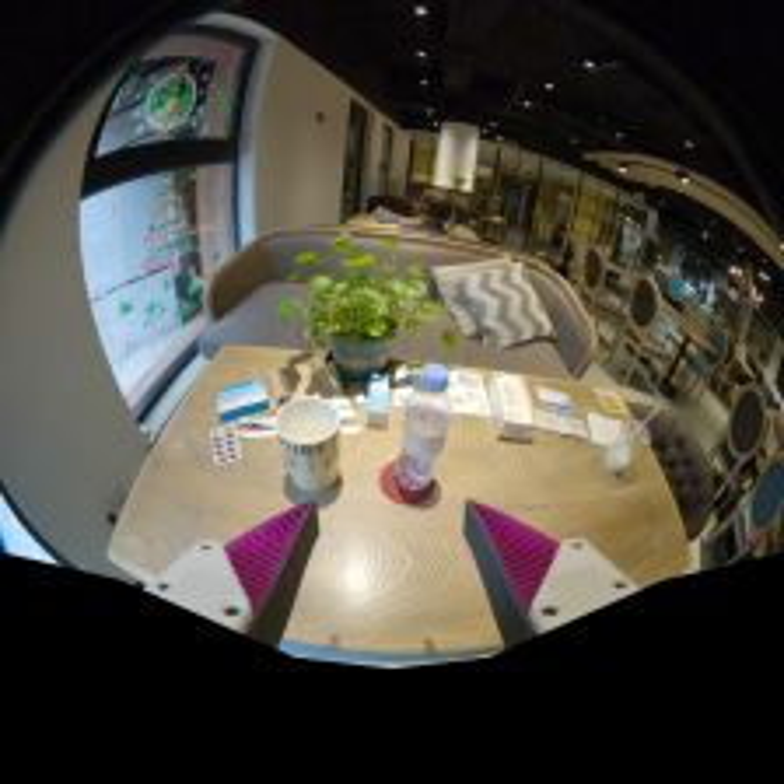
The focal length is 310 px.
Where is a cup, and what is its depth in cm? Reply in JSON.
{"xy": [309, 446], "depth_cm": 36.6}
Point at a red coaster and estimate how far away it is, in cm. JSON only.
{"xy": [411, 488], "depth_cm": 46.4}
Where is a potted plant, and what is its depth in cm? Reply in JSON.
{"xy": [358, 309], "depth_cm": 56.2}
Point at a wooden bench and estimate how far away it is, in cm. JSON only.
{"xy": [211, 491], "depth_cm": 41.5}
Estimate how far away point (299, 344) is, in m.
1.07
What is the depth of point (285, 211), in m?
1.85
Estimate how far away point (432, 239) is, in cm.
144.7
